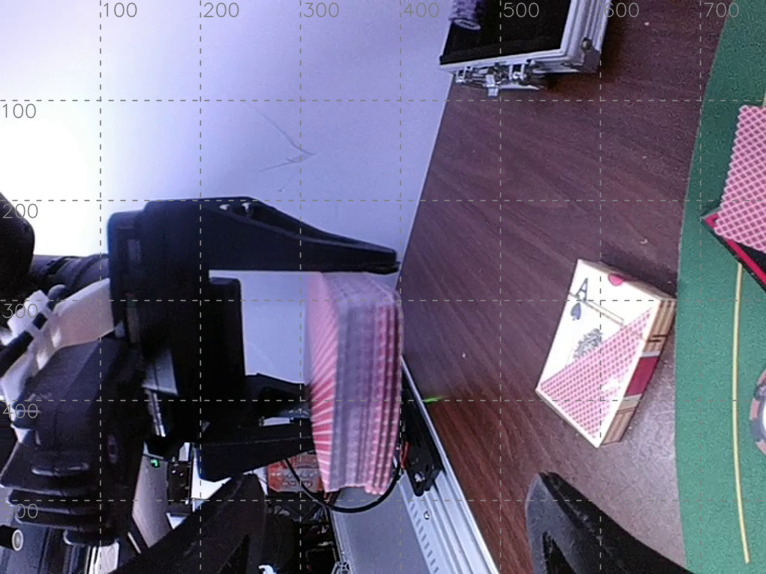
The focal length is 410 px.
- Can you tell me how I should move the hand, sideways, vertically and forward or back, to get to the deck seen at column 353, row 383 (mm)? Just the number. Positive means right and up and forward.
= (-11, 21, 23)
